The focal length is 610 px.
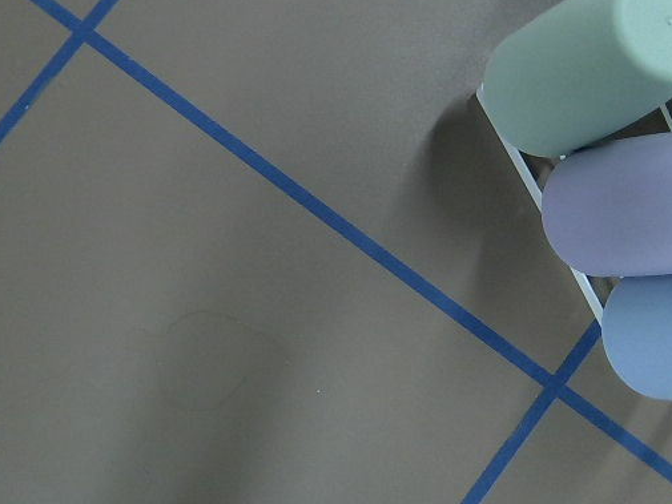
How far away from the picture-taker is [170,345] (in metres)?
0.406

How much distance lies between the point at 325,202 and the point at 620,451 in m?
0.257

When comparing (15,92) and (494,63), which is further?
(15,92)

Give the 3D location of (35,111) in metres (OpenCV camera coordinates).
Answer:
(-0.204, -0.096, 0.412)

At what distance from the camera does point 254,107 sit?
1.368ft

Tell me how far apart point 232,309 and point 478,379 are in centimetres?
17.1

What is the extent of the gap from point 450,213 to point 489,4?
0.149m

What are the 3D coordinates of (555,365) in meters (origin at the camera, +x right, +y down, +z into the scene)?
(0.147, 0.076, 0.414)

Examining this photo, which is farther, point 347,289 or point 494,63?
point 347,289

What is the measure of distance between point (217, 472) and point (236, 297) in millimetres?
115

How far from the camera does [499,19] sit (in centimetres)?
42.7

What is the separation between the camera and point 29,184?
40.9 cm

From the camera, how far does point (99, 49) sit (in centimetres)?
41.6

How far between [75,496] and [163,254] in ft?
0.547

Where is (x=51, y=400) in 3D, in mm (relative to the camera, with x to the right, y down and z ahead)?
(-187, 98, 400)

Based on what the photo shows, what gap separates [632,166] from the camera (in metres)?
0.296

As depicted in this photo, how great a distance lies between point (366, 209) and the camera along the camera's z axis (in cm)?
41.6

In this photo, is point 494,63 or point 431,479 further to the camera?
point 431,479

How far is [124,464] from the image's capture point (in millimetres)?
399

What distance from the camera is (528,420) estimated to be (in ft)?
1.348

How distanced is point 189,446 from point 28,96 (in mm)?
259
